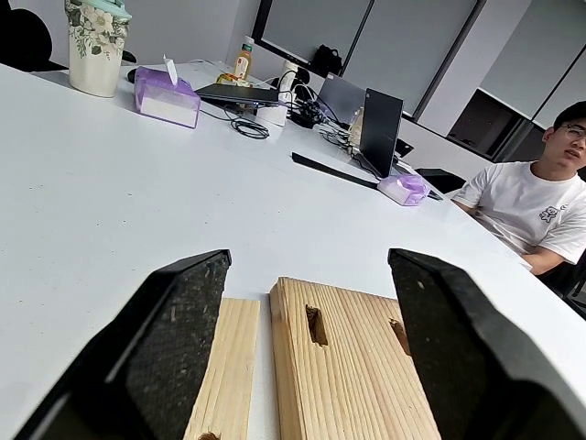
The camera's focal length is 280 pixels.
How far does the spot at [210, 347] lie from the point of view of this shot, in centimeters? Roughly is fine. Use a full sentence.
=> The spot at [210, 347] has a depth from the camera of 8 cm.
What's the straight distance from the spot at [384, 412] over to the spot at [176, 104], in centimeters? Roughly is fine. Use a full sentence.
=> The spot at [384, 412] and the spot at [176, 104] are 56 cm apart.
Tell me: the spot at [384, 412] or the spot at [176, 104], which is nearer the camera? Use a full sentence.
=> Looking at the spot at [384, 412] and the spot at [176, 104], the camera sits closer to the spot at [384, 412].
